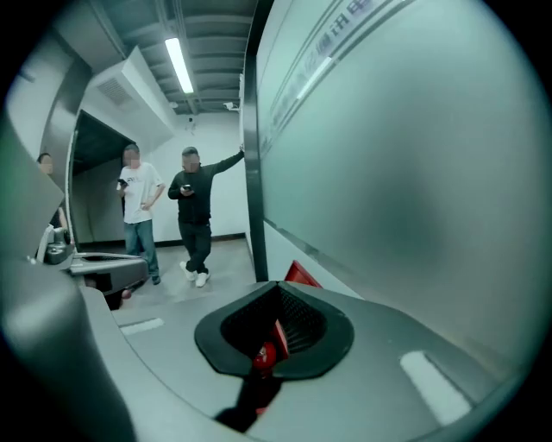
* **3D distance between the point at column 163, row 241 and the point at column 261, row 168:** 331.7 centimetres
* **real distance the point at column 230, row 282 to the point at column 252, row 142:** 153.0 centimetres
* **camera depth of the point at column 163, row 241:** 259.2 centimetres
